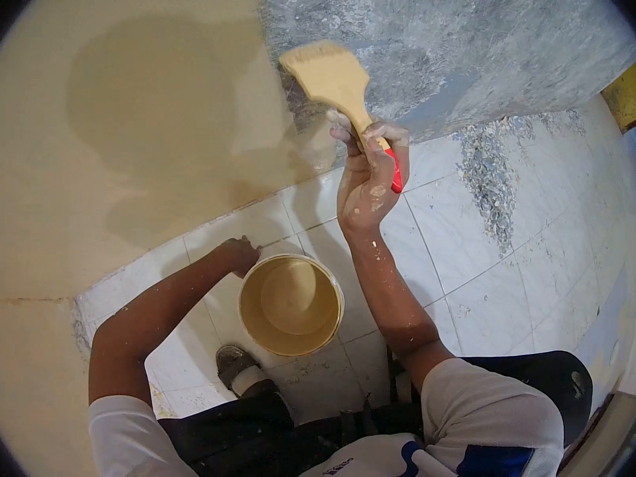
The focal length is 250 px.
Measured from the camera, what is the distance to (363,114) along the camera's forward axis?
0.724 ft

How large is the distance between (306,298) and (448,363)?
35.4 cm

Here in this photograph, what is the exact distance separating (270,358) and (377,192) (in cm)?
51.5

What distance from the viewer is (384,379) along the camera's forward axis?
1.753ft

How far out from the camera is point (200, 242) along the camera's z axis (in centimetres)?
61.3

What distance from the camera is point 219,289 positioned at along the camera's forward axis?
0.588 meters

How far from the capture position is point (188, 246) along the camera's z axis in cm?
61.2

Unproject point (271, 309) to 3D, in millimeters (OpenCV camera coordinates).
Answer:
(-109, 166, 548)

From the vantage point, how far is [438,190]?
2.021 feet

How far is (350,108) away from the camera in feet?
0.724

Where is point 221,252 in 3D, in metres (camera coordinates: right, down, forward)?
(-0.176, 0.026, 0.421)

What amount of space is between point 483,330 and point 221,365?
735 millimetres

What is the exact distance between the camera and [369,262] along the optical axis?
0.295 metres

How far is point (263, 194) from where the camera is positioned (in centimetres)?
60.8

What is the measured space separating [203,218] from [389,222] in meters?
0.491

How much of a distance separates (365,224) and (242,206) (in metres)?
0.445

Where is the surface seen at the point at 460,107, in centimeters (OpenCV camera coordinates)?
(36.3, -33.6, 48.0)
